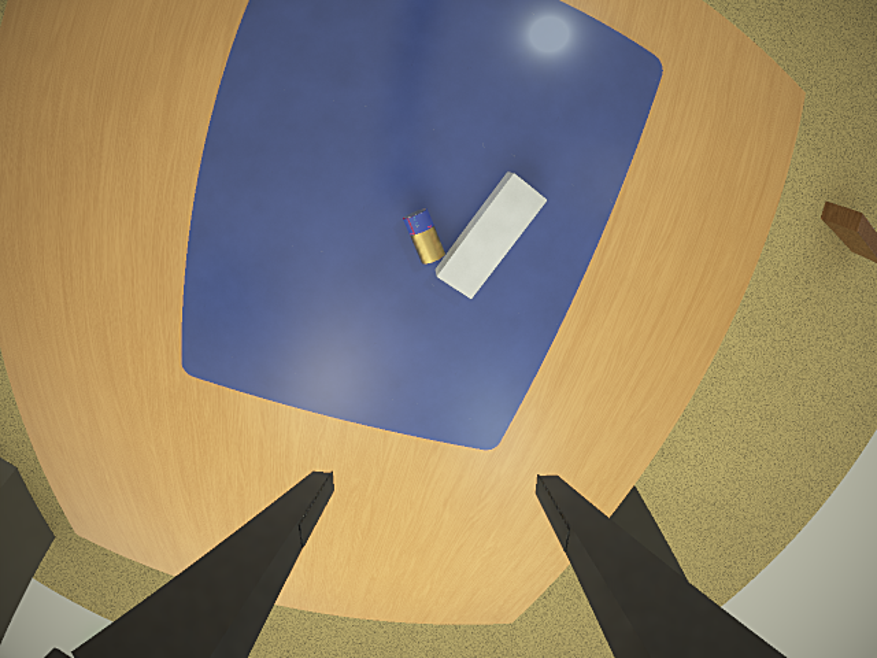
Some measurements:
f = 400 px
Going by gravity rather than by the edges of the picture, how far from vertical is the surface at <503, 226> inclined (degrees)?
90
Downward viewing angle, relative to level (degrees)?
64
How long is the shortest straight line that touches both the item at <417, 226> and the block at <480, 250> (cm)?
0.4
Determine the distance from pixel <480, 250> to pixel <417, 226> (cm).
6.7
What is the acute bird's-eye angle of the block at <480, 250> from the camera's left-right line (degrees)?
55
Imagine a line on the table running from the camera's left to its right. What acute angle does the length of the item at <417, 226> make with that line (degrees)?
69
